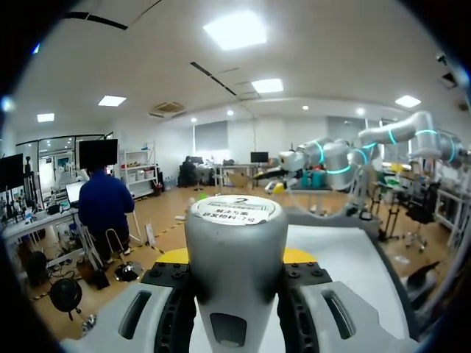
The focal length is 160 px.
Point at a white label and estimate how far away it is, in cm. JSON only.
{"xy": [223, 213], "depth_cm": 7.2}
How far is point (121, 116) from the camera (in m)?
3.37
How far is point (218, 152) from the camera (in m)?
5.56
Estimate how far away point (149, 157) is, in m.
4.41
